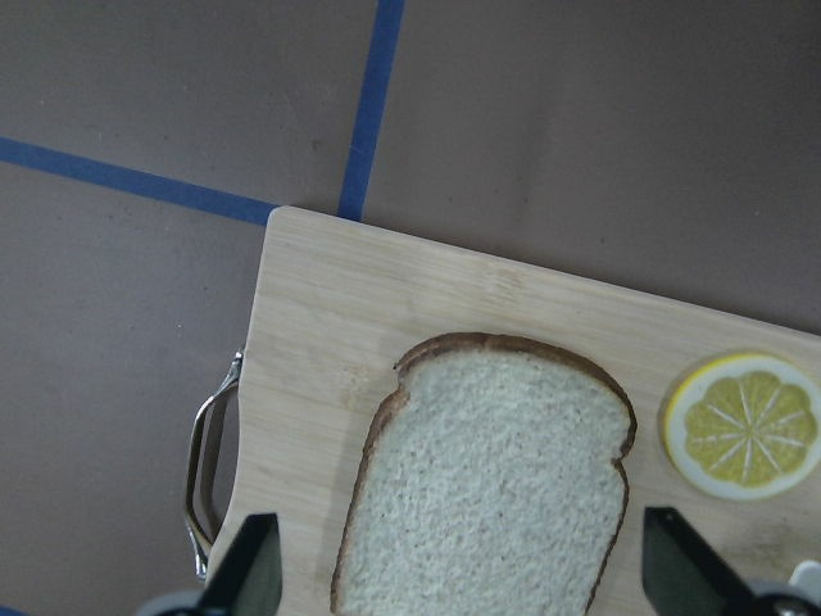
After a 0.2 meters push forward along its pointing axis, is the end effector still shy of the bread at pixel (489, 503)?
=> no
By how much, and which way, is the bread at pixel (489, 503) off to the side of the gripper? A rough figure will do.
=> right 0.02 meters
